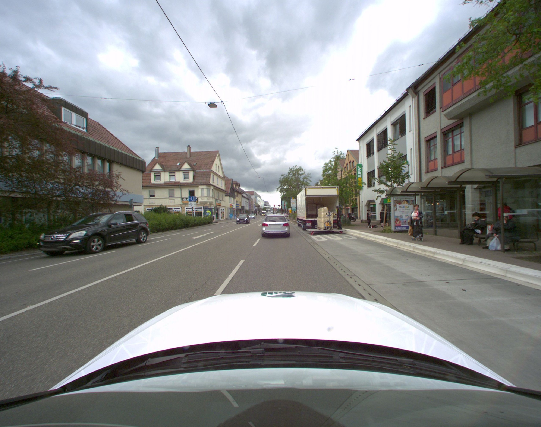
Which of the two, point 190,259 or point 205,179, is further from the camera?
point 205,179

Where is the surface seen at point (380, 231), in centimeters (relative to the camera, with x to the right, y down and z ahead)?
(754, 119, 1398)

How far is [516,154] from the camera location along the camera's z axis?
8765 mm

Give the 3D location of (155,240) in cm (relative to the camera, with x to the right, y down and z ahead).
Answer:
(-703, 164, 1283)

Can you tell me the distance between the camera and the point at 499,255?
575 centimetres

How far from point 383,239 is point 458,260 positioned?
404 cm

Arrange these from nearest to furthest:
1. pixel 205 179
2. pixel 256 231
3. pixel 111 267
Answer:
pixel 111 267 → pixel 256 231 → pixel 205 179

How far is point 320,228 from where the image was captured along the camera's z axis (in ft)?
48.5

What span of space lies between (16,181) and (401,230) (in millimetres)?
21017

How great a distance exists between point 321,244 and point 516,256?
608 cm

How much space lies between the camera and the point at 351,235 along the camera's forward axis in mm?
12385

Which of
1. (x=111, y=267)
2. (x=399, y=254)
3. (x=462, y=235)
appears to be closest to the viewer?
(x=111, y=267)

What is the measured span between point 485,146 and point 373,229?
24.8 ft

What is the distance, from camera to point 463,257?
5456 mm

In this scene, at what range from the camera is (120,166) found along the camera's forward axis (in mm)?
21924

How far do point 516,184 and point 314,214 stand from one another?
12.5 m

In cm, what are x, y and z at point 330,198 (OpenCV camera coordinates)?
(533, -129, 1836)

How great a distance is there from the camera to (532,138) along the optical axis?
8413mm

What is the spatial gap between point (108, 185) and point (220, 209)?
34366 millimetres

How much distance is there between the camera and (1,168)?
10160 mm

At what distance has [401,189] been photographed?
10765 mm

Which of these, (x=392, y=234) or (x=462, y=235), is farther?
(x=392, y=234)
